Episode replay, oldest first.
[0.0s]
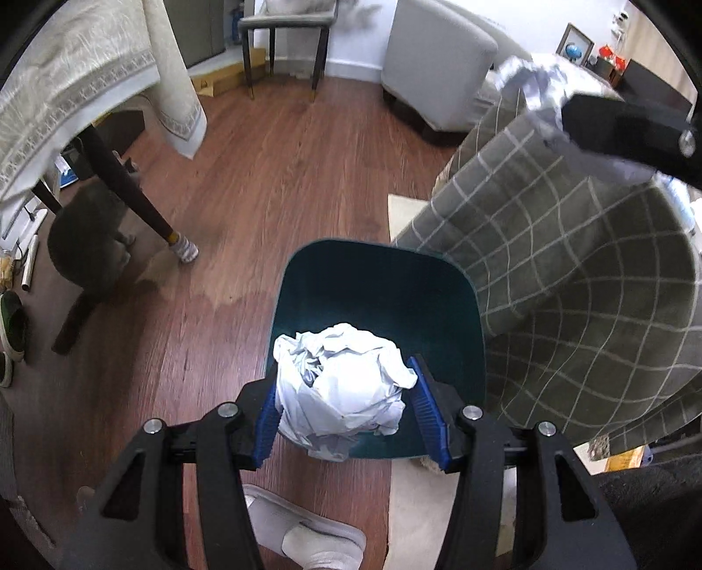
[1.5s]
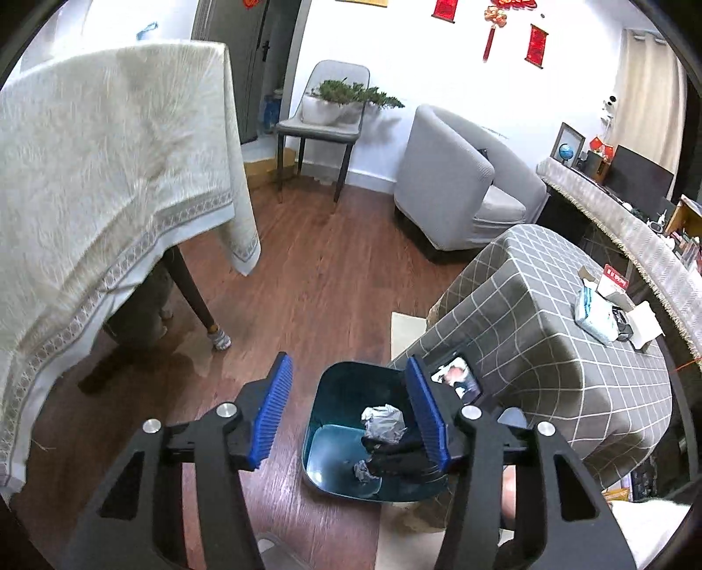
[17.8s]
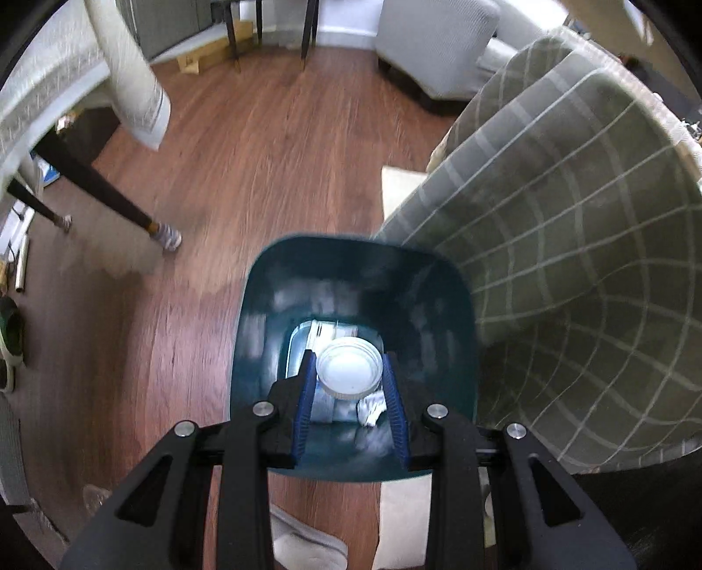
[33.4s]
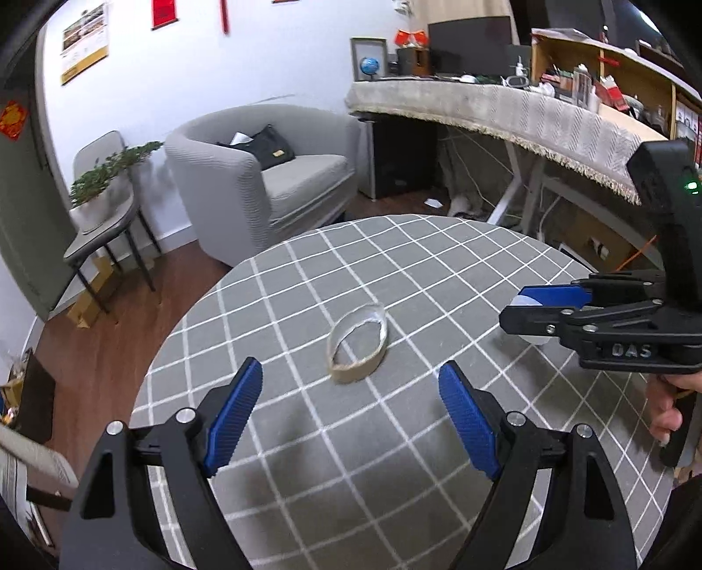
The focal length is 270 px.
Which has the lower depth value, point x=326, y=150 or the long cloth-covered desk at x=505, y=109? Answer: The long cloth-covered desk at x=505, y=109.
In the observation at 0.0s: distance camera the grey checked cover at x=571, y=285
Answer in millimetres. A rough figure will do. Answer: Approx. 178 mm.
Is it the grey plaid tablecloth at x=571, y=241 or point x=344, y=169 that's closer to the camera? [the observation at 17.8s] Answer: The grey plaid tablecloth at x=571, y=241.
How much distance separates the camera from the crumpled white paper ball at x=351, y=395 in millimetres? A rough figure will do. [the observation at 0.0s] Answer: Approx. 94 mm.
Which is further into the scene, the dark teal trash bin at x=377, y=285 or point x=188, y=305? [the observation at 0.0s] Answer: Point x=188, y=305.
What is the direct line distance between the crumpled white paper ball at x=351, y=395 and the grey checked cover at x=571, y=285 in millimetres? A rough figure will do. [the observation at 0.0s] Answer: Approx. 217 mm.
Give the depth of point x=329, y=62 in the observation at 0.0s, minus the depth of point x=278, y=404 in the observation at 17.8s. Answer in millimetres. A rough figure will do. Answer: 1070 mm.
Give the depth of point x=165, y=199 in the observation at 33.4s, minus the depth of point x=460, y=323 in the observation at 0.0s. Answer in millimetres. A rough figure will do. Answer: 857 mm.
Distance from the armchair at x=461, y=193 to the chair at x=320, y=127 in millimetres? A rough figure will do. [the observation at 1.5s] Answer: Approx. 740 mm.
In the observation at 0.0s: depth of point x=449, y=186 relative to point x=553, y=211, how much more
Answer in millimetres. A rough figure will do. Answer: Approx. 91 mm.
